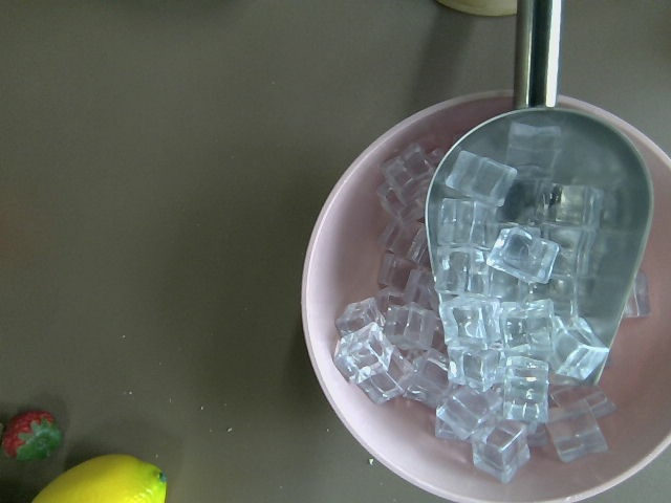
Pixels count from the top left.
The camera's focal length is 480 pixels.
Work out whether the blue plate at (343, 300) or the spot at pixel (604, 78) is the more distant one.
Blue plate not visible.

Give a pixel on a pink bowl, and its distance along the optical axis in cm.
(315, 303), 24.4 cm

